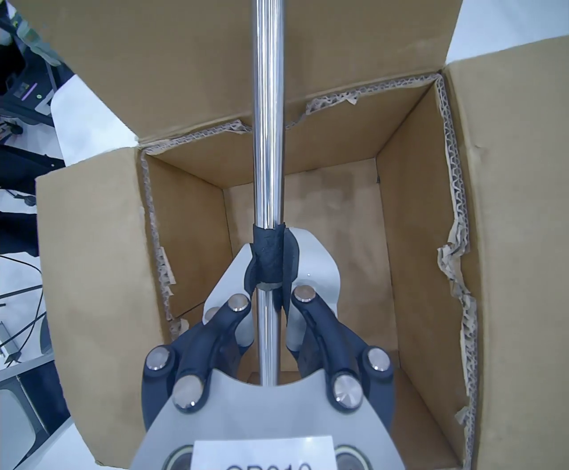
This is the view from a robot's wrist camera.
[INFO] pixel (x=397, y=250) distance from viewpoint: 24.6 cm
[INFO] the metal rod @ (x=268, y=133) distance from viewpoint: 10.3 cm
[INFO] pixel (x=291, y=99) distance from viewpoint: 15.3 cm
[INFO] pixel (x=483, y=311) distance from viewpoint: 12.3 cm
